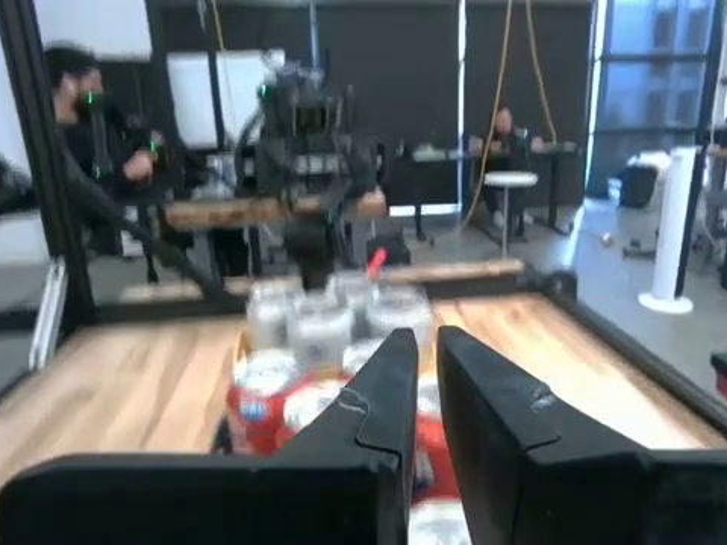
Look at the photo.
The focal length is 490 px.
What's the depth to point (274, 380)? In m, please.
0.37
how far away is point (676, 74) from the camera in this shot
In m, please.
4.14
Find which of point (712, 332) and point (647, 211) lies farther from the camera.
point (647, 211)
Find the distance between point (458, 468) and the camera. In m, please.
0.09
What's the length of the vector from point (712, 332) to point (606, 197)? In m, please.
2.10
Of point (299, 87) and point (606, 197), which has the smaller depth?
point (299, 87)
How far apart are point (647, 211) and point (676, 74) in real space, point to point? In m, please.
1.24
